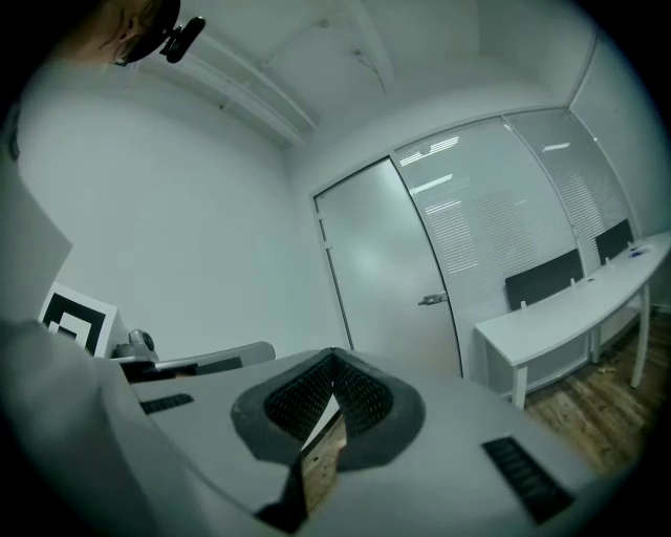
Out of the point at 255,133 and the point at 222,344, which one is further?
the point at 255,133

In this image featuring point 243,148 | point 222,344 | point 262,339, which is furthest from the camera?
point 243,148

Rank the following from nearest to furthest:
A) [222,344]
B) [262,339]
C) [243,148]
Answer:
[222,344] < [262,339] < [243,148]

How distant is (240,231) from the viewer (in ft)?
3.653

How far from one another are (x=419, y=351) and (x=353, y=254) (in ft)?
3.424

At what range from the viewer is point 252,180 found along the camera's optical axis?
4.393 ft

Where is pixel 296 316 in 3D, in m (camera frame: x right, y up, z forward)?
(-0.354, -0.411, 1.368)

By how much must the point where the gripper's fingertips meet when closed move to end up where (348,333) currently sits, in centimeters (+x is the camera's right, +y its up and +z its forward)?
(13.2, -55.3, 136.4)

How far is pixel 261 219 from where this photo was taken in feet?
4.383

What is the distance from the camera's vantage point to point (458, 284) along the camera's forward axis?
1034 millimetres

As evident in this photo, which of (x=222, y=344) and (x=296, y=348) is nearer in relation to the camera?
(x=222, y=344)

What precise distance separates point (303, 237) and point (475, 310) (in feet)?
5.813

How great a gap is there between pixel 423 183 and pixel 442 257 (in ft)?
2.183

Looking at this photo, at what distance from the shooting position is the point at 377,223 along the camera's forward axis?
1.372m

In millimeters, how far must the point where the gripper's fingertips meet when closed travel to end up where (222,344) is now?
1017

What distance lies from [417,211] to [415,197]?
0.405 feet

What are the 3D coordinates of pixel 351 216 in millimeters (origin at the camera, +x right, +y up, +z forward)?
(158, 529, 1501)

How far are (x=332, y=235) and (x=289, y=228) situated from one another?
0.488m

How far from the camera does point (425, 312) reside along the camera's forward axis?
1.156 meters

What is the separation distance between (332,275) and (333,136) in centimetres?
170.9

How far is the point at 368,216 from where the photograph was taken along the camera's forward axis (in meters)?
1.418

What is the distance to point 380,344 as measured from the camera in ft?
4.347

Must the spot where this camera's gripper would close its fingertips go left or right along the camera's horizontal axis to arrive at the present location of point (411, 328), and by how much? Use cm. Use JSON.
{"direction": "right", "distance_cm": 63.8}

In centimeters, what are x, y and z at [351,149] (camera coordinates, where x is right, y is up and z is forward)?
(17.8, 134.3, 150.0)

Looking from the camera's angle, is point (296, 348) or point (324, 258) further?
point (324, 258)

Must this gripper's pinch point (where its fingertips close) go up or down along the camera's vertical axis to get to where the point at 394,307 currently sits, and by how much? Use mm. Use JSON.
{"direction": "down", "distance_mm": 264}

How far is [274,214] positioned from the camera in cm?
150.6
